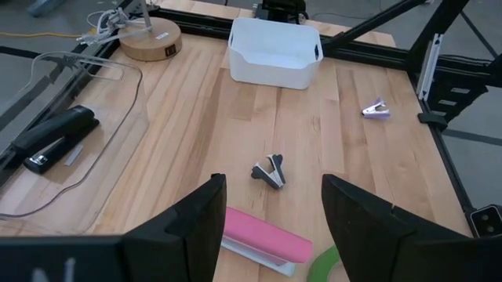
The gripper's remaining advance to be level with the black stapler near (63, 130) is 27.8 cm.
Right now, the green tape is 27.1 cm from the gripper tips.
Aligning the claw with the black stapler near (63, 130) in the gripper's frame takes 30.6 cm to the left and 5.9 cm down.
